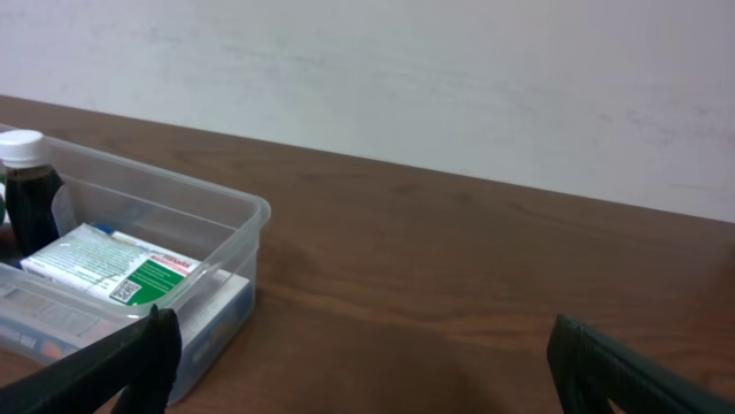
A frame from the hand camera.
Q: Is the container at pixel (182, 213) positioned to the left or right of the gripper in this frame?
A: left
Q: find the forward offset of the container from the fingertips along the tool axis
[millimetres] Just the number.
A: 213
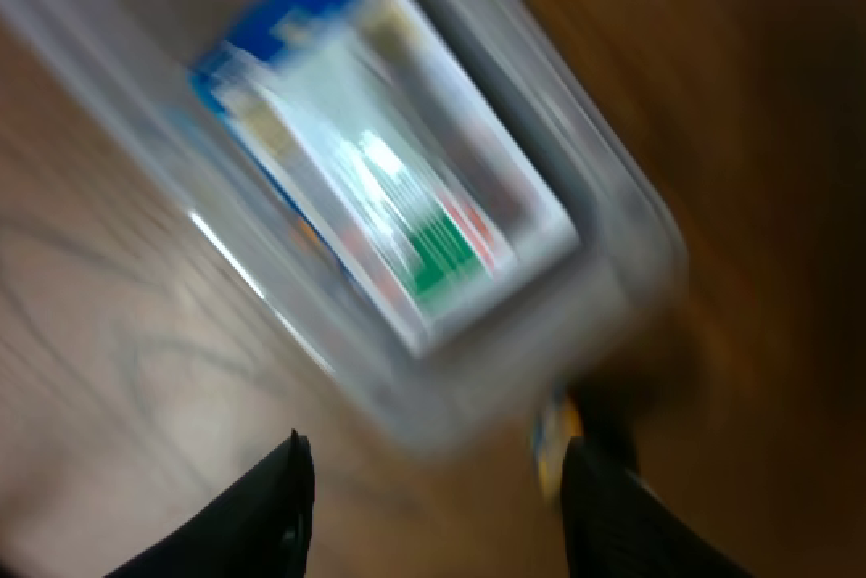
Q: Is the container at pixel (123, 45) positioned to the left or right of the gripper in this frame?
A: left
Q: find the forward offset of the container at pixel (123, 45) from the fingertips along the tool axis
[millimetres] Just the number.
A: 217
